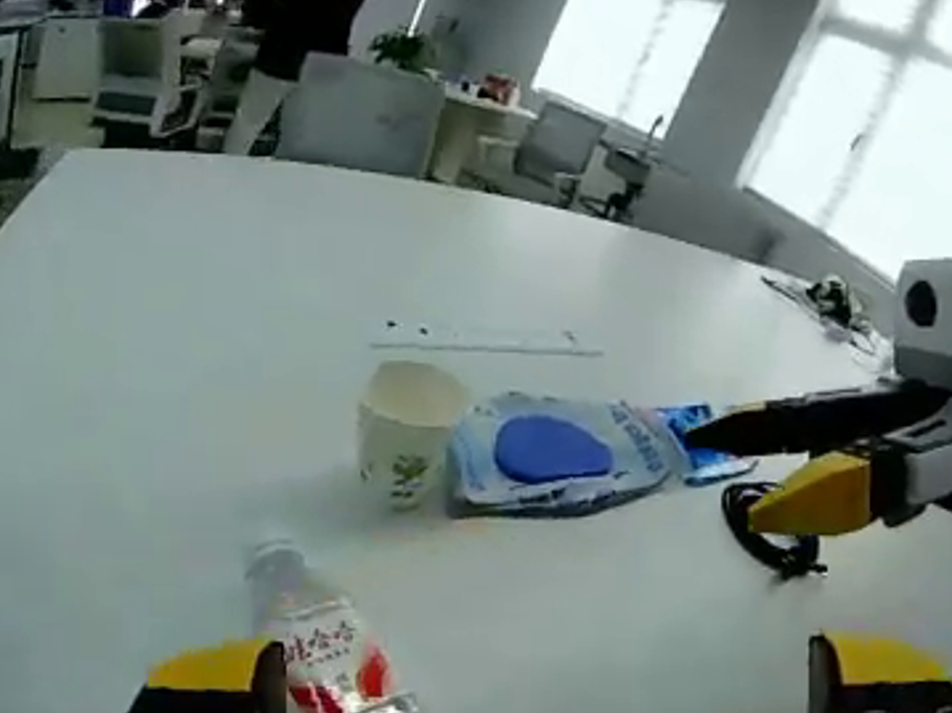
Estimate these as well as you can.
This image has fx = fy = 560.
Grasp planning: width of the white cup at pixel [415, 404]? 2.1 in
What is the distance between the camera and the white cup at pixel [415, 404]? 13.3 in
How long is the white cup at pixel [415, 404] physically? 3.7 in
